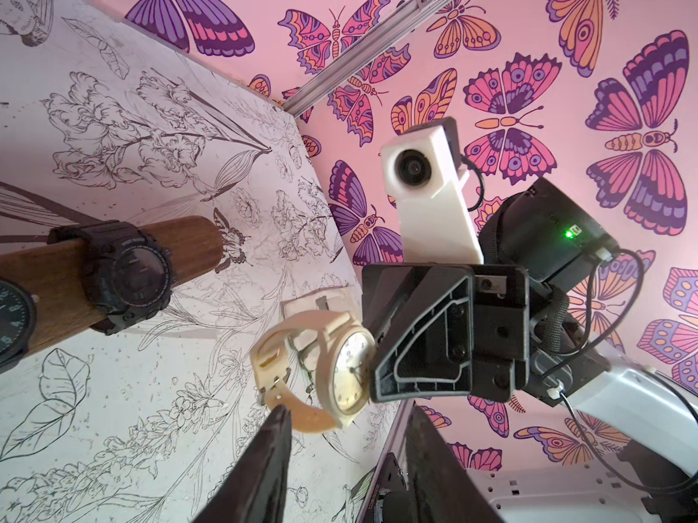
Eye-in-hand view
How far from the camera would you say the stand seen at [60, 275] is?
It's about 16.5 centimeters away.

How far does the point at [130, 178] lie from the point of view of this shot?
It's 31.5 centimeters away.

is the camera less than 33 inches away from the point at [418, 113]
yep

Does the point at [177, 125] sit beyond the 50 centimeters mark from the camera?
nope

